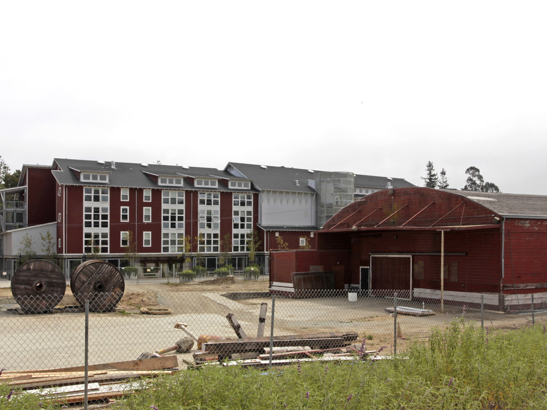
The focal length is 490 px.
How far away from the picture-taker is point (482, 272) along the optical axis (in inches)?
982

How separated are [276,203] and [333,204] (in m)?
7.44

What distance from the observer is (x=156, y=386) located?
6.30 m

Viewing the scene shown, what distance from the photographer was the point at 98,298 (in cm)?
2256

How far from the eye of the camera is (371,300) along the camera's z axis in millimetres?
28982

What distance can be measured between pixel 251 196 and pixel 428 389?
54466mm

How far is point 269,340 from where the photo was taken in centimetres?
1081

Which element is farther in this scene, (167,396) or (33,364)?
(33,364)

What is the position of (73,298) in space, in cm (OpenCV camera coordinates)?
(-1078, 502, 2574)

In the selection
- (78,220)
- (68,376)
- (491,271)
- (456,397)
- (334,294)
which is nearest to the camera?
(456,397)

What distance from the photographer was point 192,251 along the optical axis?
5560cm

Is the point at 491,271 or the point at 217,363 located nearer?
the point at 217,363

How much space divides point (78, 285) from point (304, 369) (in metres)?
17.9

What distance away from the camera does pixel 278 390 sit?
624 cm

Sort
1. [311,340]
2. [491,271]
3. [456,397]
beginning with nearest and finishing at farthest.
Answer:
[456,397]
[311,340]
[491,271]

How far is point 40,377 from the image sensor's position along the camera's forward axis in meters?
8.49

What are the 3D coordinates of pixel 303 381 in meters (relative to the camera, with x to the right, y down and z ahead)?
(0.43, 2.49, 6.93)

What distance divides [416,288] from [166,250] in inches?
1284

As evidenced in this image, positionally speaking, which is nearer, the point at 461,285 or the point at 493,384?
the point at 493,384

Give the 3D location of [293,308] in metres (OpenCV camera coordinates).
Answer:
(1.06, 5.48, 25.93)

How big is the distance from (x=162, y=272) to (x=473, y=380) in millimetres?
47415

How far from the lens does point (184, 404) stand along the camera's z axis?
5.87m

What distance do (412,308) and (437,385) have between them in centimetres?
1748
